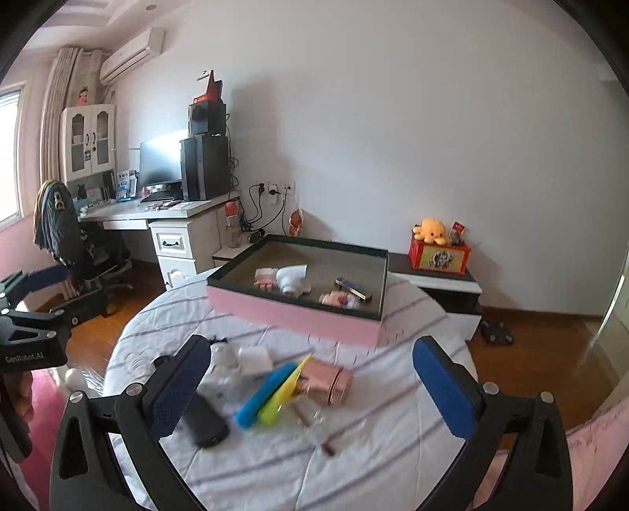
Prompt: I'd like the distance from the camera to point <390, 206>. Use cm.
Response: 133.0 cm

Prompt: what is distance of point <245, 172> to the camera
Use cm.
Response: 143.1 cm

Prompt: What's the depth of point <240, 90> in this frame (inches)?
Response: 47.0 in

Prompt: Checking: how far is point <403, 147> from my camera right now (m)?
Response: 1.165 m

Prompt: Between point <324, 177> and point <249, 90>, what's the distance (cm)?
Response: 76.6 cm

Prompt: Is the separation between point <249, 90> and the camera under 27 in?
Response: no

